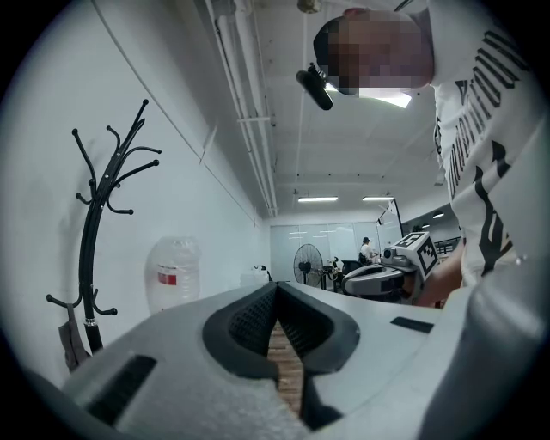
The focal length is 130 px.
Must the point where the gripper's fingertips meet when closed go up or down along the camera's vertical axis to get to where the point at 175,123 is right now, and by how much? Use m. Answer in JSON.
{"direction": "up", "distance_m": 0.813}

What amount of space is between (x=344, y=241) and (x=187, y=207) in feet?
16.46

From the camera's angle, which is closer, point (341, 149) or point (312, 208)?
point (341, 149)

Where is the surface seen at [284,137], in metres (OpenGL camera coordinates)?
(0.234, 1.953, -2.837)

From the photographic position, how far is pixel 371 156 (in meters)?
3.23

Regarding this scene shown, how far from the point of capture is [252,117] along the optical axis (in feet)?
4.46

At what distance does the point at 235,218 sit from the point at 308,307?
2325mm

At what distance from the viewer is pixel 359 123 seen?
7.423ft

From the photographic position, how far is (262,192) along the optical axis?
3229mm

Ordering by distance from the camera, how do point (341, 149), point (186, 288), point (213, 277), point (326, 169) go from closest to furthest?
point (186, 288), point (213, 277), point (341, 149), point (326, 169)

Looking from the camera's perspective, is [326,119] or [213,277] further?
[326,119]

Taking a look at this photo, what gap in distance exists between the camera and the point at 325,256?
4.45 metres

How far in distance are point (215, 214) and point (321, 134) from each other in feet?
9.72

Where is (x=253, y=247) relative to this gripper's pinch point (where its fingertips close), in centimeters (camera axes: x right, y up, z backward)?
(-59.1, -74.6, -323.3)

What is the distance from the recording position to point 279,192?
5100 millimetres

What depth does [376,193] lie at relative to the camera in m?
4.67

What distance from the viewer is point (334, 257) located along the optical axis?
4.36 meters

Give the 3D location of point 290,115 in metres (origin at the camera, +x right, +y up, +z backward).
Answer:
(0.307, 2.121, -2.273)

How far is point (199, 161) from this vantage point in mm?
1161

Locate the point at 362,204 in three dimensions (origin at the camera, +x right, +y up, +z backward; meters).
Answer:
(3.751, 0.588, -4.972)

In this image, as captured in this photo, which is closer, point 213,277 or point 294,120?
point 213,277

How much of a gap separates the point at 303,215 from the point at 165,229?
15.630ft

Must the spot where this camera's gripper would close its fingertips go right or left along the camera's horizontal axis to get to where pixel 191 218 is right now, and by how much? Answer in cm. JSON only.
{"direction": "left", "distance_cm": 75.7}

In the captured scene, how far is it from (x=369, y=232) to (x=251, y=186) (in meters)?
4.81

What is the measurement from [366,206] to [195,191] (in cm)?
604.8

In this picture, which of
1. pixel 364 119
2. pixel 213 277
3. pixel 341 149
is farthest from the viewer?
pixel 341 149

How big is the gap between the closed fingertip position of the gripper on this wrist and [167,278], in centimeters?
77.3
